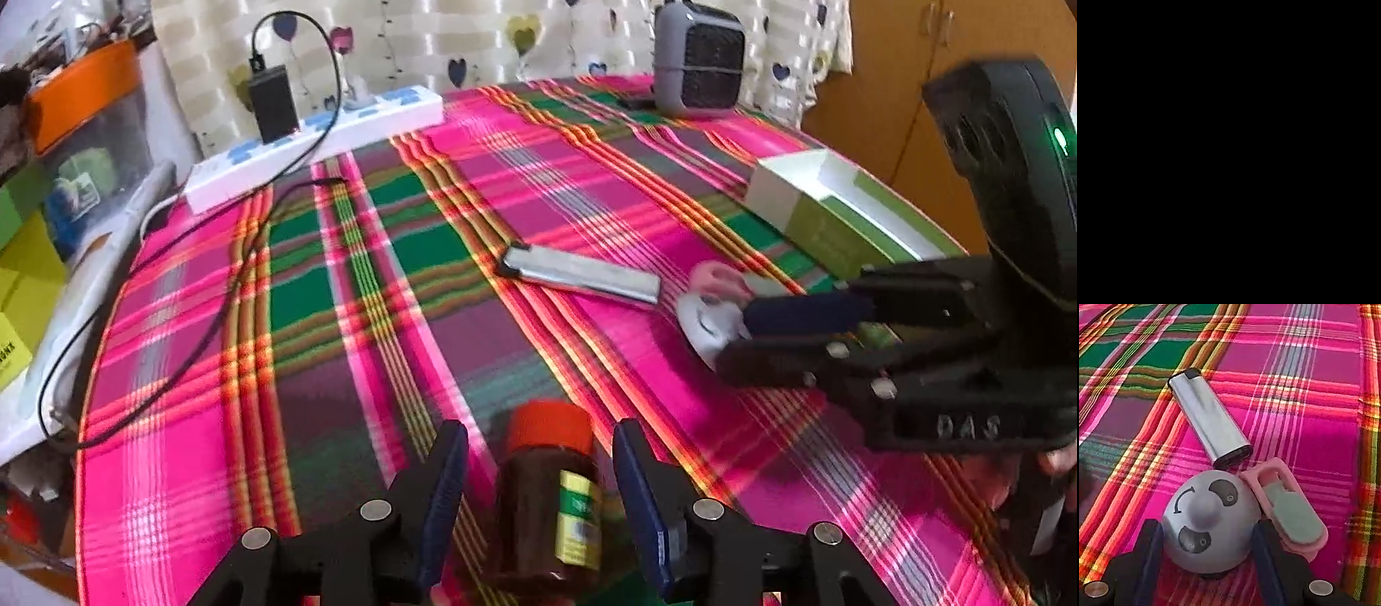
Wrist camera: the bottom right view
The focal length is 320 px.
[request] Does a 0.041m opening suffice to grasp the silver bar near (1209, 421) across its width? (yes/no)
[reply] yes
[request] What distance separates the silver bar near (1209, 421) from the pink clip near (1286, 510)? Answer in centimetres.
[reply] 7.2
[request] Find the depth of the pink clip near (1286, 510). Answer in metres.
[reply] 0.119
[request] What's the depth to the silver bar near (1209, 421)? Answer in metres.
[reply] 0.173
